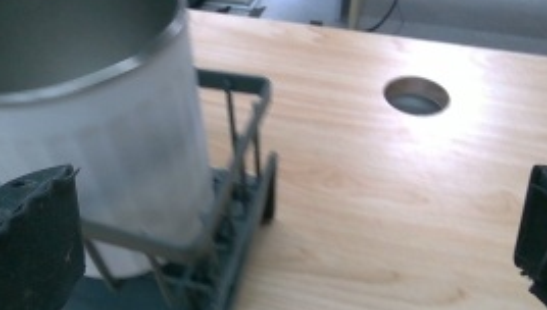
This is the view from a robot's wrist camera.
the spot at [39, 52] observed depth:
7 in.
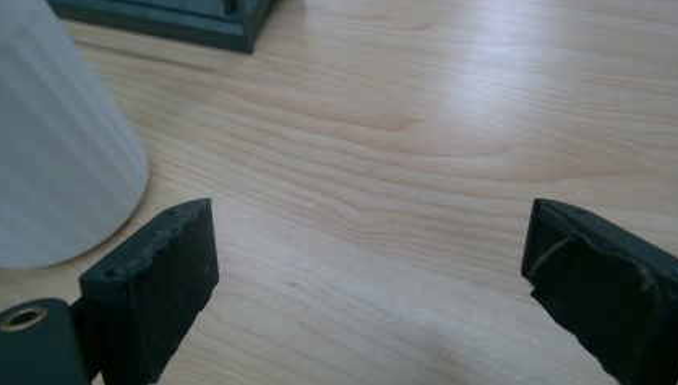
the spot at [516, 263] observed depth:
6 in.
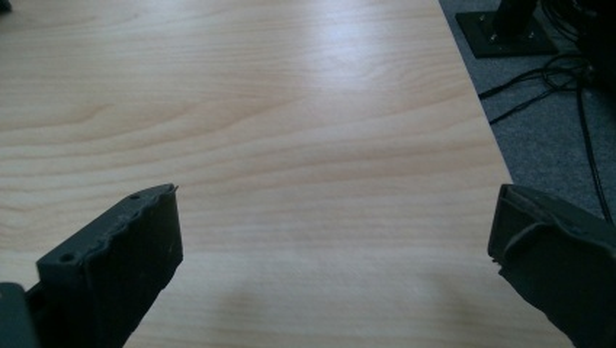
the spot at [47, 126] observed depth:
7 in.
